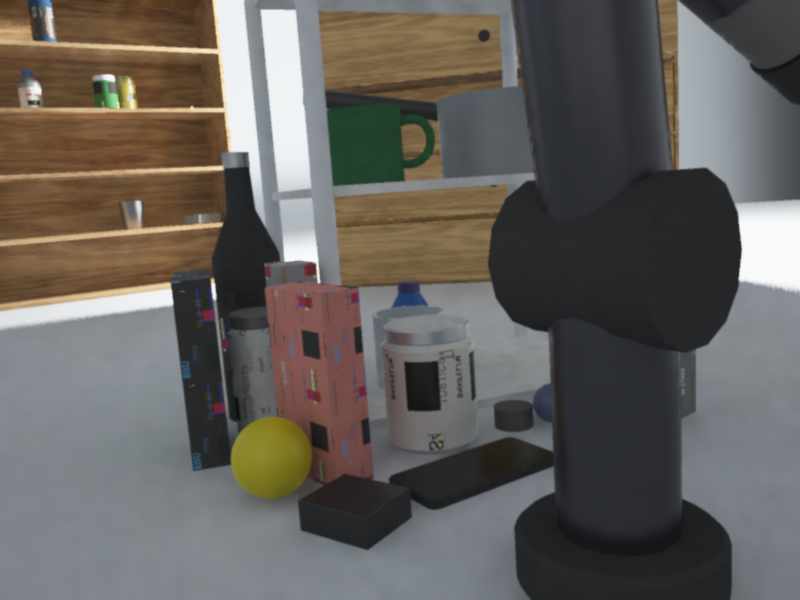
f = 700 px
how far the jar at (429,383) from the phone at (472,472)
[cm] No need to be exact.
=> Approx. 9 cm
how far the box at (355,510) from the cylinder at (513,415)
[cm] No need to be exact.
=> Approx. 25 cm
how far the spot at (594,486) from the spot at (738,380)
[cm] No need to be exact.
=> Approx. 51 cm
